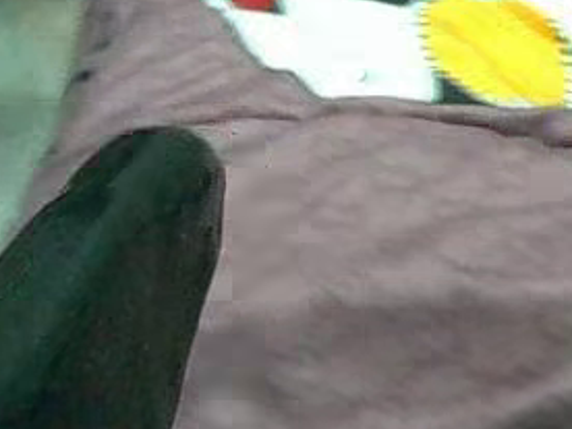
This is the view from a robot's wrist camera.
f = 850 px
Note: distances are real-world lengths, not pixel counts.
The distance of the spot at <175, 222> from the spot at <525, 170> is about 207 millimetres.
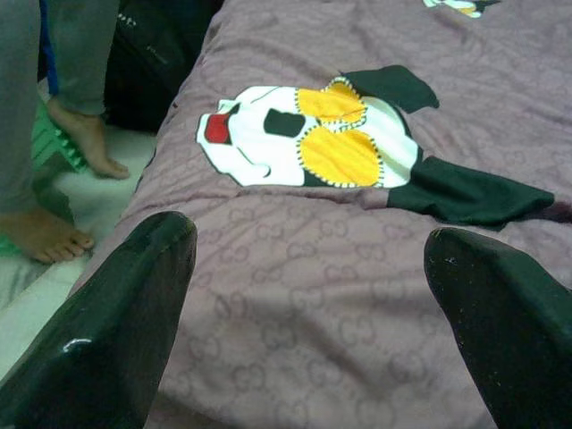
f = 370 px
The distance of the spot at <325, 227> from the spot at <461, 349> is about 131 millimetres.
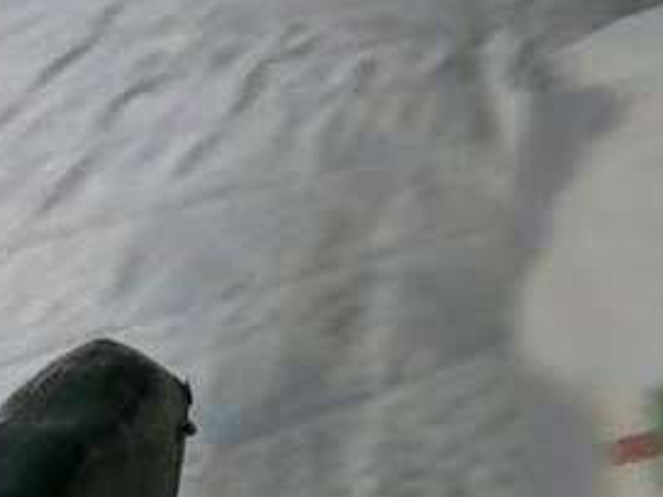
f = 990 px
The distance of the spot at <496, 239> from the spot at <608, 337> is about 285 millimetres.
